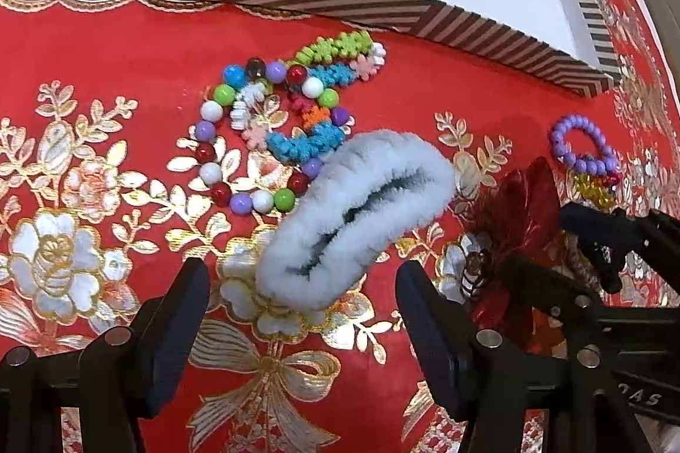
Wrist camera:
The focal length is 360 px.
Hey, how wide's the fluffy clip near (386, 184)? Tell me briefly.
Just about 1.3 inches.
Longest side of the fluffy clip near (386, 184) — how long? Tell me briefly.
3.2 inches, roughly.
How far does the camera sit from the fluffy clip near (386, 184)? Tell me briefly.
Approximately 4.9 inches.
